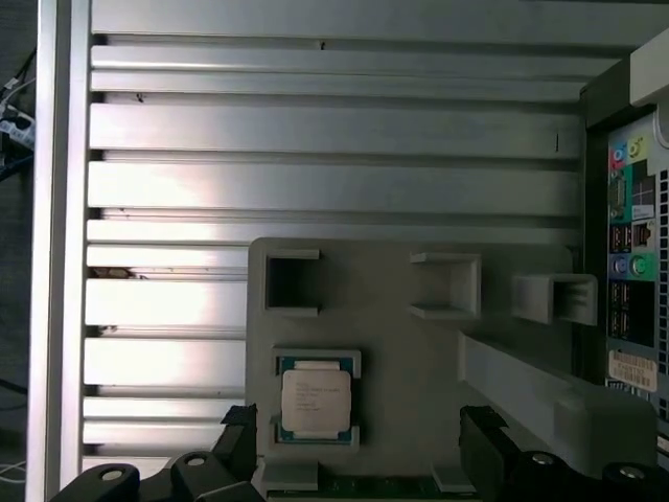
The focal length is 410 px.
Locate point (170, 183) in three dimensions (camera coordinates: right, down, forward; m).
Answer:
(-0.110, -0.049, 0.278)

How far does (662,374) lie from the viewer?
0.221m

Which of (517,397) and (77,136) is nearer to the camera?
(517,397)

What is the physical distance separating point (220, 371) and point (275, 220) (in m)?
0.108

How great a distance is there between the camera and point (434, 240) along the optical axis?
28.1cm

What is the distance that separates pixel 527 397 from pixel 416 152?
170 millimetres

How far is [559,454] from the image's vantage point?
0.146 meters

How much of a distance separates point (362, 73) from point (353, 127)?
0.126 ft

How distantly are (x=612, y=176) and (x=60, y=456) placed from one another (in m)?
0.404

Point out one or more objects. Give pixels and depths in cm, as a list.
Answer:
- grey tray [419,355]: 27.4 cm
- cpu [316,395]: 25.7 cm

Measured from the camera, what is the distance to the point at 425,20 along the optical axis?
28.3cm

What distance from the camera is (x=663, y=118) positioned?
223 mm

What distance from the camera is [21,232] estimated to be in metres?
1.090

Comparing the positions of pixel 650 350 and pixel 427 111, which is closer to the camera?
pixel 650 350

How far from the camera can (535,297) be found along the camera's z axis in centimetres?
24.9

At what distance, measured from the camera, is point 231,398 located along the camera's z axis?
0.906 ft

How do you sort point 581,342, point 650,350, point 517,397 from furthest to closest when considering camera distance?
1. point 581,342
2. point 650,350
3. point 517,397

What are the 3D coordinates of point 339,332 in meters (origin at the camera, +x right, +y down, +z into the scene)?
(0.003, 0.050, 0.273)
